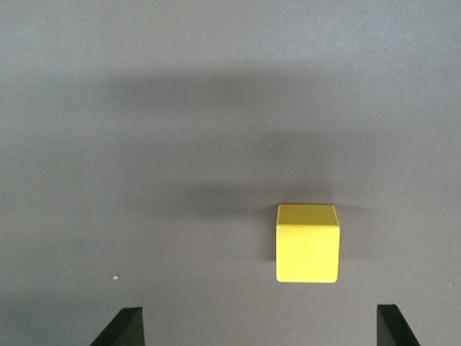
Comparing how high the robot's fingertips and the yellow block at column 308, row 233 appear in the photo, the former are lower.
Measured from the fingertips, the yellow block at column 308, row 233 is 14.7 centimeters away.
